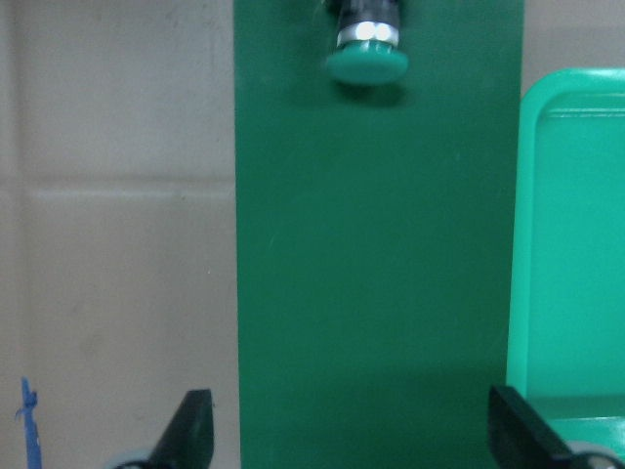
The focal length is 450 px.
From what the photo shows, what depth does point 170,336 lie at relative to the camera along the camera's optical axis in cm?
31.9

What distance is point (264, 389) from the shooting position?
248 mm

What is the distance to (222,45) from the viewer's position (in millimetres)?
299

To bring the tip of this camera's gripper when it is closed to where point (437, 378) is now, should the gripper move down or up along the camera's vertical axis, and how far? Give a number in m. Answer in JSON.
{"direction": "down", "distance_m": 0.022}

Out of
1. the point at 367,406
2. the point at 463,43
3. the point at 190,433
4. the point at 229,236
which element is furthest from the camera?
the point at 229,236

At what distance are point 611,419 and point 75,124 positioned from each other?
0.430m

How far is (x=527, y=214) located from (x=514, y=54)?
10.5cm

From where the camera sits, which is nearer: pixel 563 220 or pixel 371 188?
pixel 371 188

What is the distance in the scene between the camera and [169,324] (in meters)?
0.318

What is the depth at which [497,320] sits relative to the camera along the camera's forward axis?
0.249 meters

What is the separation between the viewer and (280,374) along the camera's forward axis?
24.7 cm

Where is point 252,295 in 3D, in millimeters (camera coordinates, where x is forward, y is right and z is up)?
(242, -35, -34)

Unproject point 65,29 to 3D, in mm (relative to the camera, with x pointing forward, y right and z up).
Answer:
(294, -166, 132)

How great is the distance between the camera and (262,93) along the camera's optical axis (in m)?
0.230

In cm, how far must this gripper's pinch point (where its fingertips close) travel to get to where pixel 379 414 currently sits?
10.5

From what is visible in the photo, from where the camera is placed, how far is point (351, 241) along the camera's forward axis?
0.241m

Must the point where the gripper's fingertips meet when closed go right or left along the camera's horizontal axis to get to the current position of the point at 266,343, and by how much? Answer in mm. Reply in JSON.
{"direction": "left", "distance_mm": 39}

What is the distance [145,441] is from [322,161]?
24.5 centimetres

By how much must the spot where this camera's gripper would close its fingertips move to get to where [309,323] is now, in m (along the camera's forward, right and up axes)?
(0.085, -0.016, 0.010)

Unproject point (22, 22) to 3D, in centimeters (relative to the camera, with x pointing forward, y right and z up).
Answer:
(29.3, -19.3, 13.7)

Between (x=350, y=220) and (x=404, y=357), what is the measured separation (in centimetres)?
8.2

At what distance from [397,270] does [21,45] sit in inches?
11.11

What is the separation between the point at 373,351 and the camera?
0.814 feet

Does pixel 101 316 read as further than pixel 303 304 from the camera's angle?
Yes

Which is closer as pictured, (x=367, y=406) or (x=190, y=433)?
(x=190, y=433)

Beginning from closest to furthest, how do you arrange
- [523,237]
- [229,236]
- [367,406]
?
[367,406] < [523,237] < [229,236]

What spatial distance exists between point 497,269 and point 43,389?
0.316m
